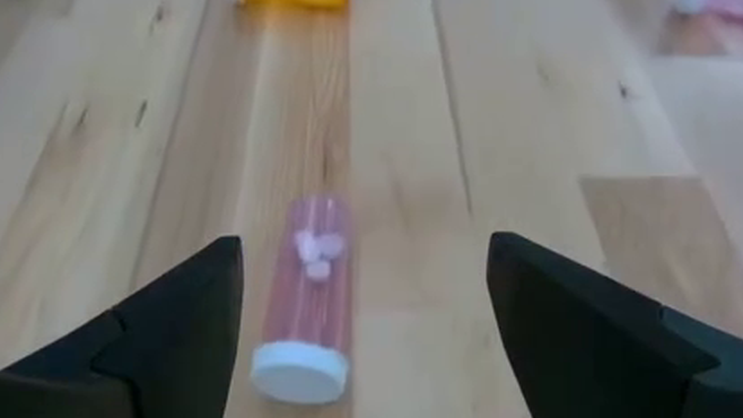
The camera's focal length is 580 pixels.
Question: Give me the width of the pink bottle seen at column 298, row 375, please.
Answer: About 1.0 in.

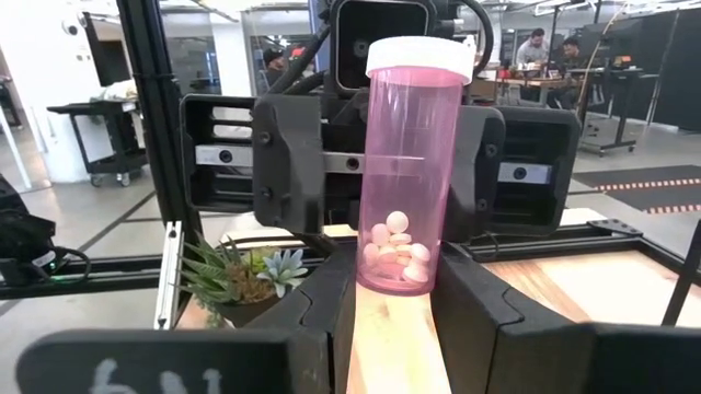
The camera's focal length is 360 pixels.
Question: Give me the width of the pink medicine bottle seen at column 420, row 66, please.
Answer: About 0.9 in.

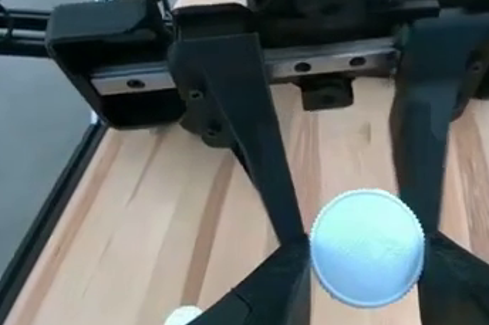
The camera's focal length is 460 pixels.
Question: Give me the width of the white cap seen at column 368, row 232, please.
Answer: About 1.0 in.

